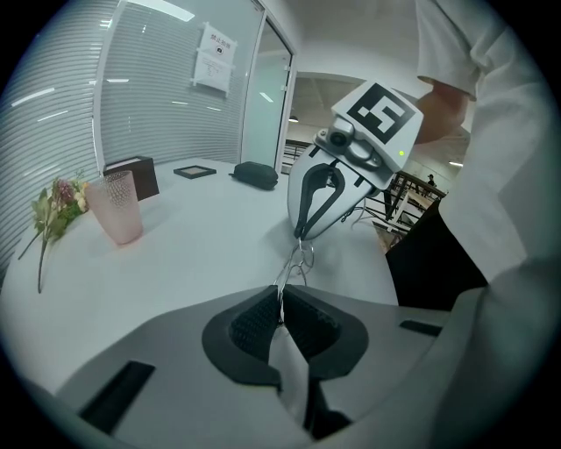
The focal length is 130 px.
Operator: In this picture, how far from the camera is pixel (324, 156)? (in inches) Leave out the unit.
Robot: 5.7
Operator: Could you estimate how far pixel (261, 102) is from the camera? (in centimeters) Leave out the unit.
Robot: 118.4
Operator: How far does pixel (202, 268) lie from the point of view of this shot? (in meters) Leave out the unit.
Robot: 0.139
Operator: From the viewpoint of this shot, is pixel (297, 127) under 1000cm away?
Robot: Yes.
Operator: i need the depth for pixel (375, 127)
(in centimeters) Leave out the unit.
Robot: 9.6
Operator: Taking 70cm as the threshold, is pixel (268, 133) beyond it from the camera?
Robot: Yes.
